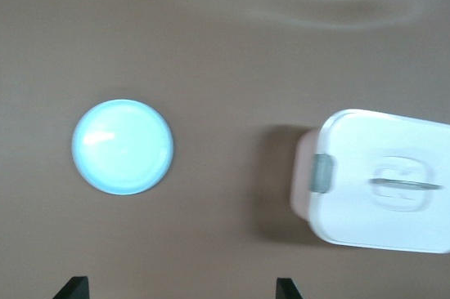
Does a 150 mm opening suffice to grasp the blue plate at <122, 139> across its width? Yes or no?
No

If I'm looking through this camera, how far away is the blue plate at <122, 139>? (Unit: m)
0.630 m

